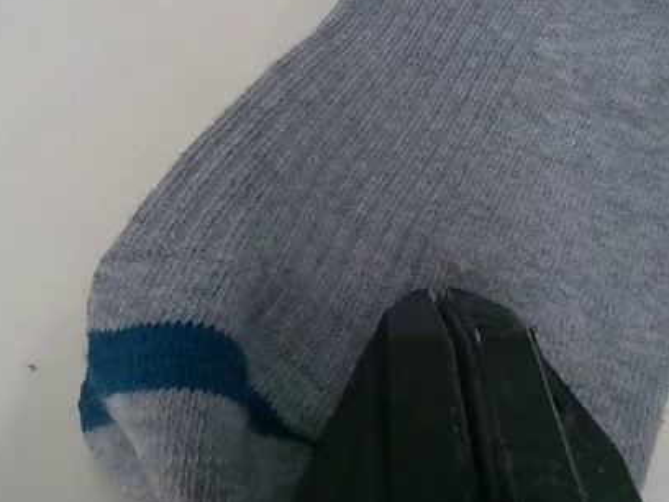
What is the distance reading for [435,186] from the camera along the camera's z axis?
97mm

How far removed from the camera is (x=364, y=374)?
2.75 inches

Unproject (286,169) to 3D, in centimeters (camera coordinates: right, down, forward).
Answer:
(-0.7, -1.2, 9.4)

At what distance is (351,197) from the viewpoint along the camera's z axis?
3.73 inches

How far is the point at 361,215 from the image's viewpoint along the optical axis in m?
0.094

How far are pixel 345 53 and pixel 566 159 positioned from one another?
0.129ft

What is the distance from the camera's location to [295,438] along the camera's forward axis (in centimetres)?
7.9

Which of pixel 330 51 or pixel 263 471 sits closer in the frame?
pixel 263 471

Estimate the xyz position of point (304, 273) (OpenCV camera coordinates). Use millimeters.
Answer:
(-4, 3, 91)

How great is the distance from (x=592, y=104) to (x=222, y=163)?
60mm

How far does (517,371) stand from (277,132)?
5.0 centimetres

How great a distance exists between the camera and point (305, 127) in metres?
0.097

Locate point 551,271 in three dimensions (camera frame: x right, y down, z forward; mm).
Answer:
(33, 3, 95)

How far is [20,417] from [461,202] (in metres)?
0.073

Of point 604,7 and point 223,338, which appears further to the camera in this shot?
point 604,7

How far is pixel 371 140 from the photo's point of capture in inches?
3.85

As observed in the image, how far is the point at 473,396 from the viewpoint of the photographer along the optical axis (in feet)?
0.213

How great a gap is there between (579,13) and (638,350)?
5.7 centimetres

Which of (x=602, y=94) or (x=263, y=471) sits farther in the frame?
(x=602, y=94)

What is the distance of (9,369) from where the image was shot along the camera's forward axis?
0.100 m
